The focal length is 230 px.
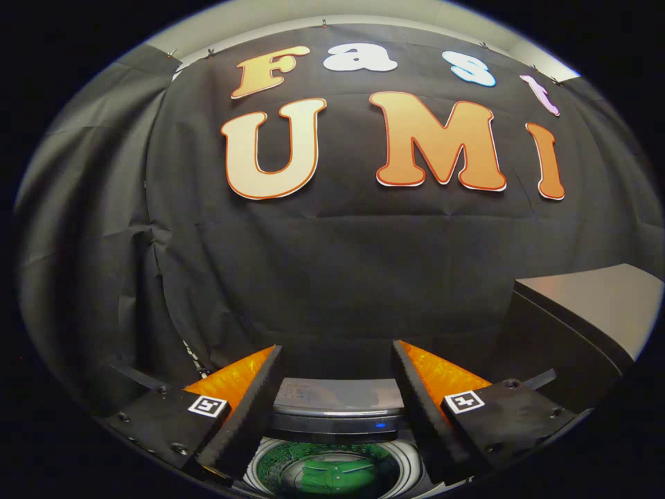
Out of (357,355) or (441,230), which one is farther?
(357,355)

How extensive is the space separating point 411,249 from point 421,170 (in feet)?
0.742

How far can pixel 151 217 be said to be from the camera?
1.822 ft

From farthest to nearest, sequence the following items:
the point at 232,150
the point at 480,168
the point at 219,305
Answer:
the point at 219,305 → the point at 232,150 → the point at 480,168

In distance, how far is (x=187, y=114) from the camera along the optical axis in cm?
56.7

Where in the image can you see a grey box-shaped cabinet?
[588, 311]

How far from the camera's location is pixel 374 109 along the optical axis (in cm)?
48.8

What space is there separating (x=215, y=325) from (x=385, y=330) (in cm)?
55.6

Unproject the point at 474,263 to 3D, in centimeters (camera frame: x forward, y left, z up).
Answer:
(51.3, -37.1, -3.9)

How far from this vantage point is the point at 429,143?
48.0 cm

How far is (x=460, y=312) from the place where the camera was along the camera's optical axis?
53.9cm

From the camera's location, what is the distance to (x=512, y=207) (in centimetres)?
47.2

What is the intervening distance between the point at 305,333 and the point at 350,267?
267 mm

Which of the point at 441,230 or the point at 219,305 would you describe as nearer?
the point at 441,230

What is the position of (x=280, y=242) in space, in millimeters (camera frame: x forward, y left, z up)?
(580, 134, 20)

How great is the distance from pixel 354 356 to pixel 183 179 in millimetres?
834

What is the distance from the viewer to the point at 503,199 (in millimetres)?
473

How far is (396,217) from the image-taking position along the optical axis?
1.721ft

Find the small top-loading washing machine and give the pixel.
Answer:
(335, 444)
